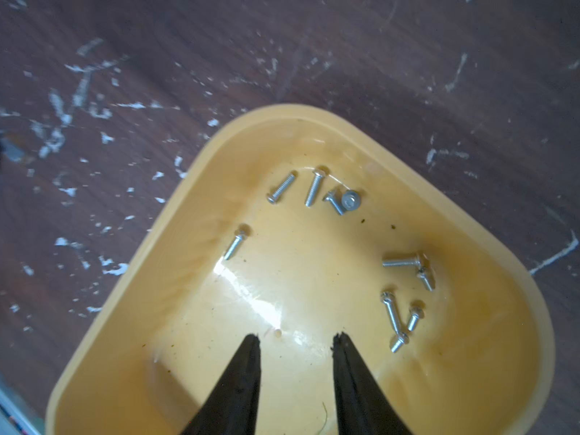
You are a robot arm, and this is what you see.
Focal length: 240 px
(1) what's the real distance the storage box at [283, 113] to the spot at pixel [198, 233]
(Unit: mm)
Solution: The distance of the storage box at [283, 113] from the spot at pixel [198, 233] is about 89 mm.
(2) Find the depth of the spot at pixel [364, 112]. (Unit: mm)
Solution: The spot at pixel [364, 112] has a depth from the camera of 156 mm.
(3) Going by depth from the camera, is the spot at pixel [389, 91] the nearer one relative to the storage box at [283, 113]?
Solution: no
(4) how far is the spot at pixel [139, 411] from the spot at pixel [389, 91] in real life
(Unit: mm)
Solution: The distance from the spot at pixel [389, 91] to the spot at pixel [139, 411] is 270 mm.
(5) what depth is the spot at pixel [198, 233] at
(Unit: mm)
Solution: The estimated depth of the spot at pixel [198, 233] from the camera is 151 mm.
(6) depth from camera for the spot at pixel [73, 366]
(Unit: mm)
Solution: From where the picture was taken, the spot at pixel [73, 366] is about 134 mm away.
(7) Please compute the straight-line distance between the spot at pixel [364, 112] and the spot at pixel [73, 366]. (Unit: mm)
Solution: distance from the spot at pixel [364, 112] to the spot at pixel [73, 366] is roughly 216 mm
(8) Is the spot at pixel [139, 411] or the spot at pixel [513, 251] the nearer one?
Solution: When the spot at pixel [139, 411] and the spot at pixel [513, 251] are compared by distance to the camera, the closer is the spot at pixel [513, 251].
